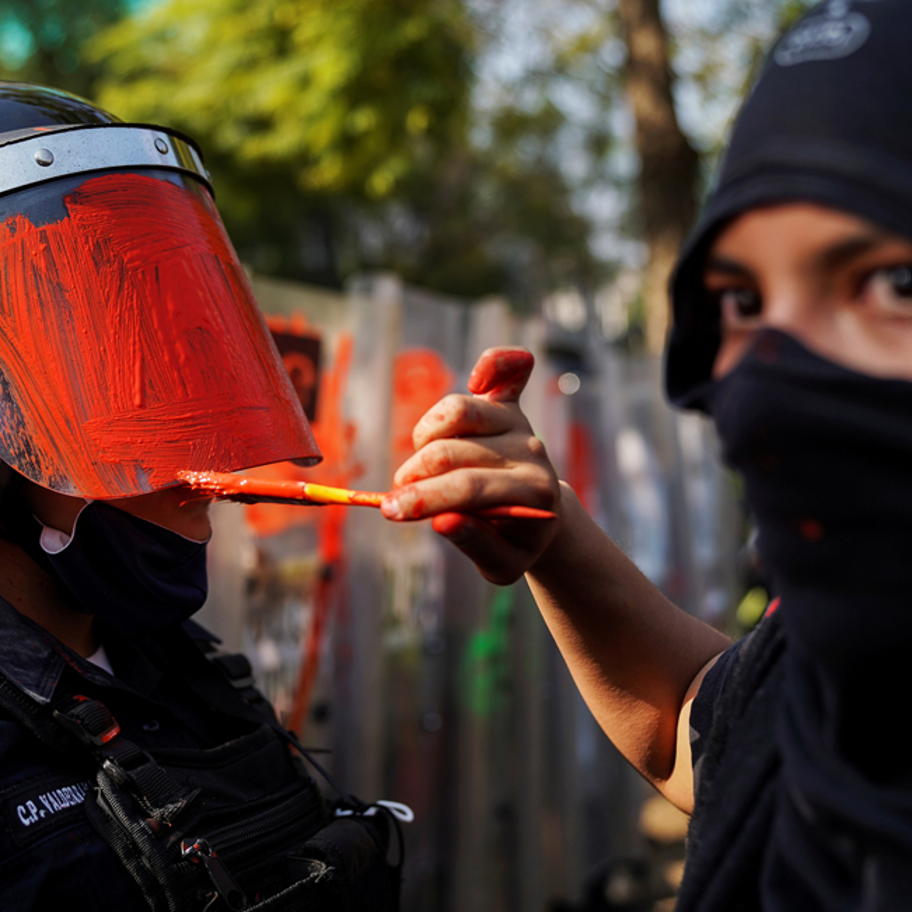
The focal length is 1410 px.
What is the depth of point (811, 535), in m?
0.612
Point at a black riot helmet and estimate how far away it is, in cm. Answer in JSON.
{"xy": [0, 314], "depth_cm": 88.7}
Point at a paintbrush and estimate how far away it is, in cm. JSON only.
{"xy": [314, 495], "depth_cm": 77.4}
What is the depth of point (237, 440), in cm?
91.0
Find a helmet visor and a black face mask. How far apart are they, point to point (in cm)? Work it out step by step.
Helmet visor: at (101, 334), depth ≈ 89.5 cm
Black face mask: at (130, 570), depth ≈ 89.5 cm
Difference across the image ≈ 15.1 cm
Depth difference = 89.5 - 89.5 = 0.0 cm
Distance = √(difference across the image² + depth difference²) = √(15.1² + 0.0²) = 15.1 cm
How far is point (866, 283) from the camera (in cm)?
60.7
